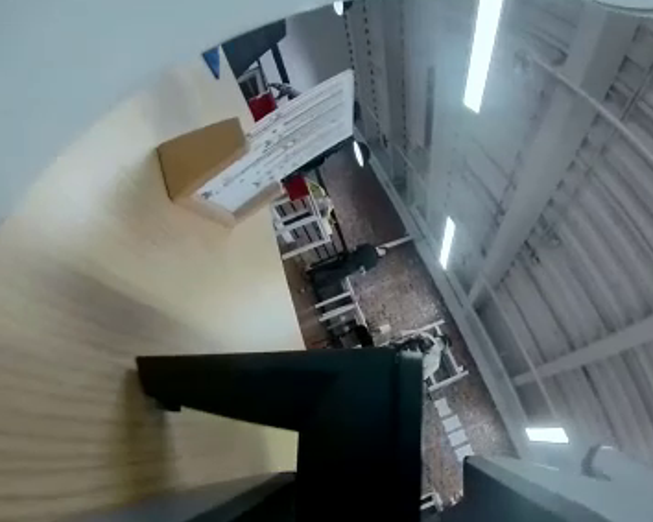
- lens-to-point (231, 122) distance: 0.18 meters
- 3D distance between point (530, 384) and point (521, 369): 0.30 meters
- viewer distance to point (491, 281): 3.70 meters
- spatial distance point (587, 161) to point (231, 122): 2.73 meters
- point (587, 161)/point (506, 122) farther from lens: point (506, 122)
